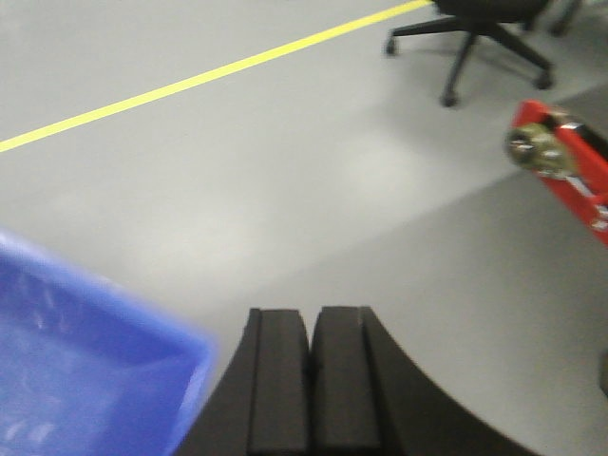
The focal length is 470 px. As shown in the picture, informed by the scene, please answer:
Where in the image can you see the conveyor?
(570, 166)

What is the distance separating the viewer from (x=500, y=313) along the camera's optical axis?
1.303m

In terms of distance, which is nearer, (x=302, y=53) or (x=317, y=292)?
(x=317, y=292)

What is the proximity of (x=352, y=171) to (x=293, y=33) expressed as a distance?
0.741 m

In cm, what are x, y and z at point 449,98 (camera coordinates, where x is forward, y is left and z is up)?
(173.1, -52.8, 42.1)

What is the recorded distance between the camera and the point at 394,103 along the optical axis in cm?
174.6

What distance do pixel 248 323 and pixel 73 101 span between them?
1776mm

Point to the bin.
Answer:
(85, 362)

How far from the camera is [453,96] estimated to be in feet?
5.695

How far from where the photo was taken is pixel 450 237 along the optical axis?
1.435m

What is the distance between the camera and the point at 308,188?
1.488 metres

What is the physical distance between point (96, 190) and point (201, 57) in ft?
2.271

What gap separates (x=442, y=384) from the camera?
3.950ft

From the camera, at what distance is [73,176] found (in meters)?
1.460

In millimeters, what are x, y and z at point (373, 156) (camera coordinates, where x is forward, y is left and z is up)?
(1584, -231, 192)

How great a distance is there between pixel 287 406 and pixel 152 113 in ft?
5.500

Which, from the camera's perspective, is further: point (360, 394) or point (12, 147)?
point (12, 147)

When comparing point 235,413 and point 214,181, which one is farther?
point 214,181

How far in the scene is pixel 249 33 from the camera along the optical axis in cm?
190.7
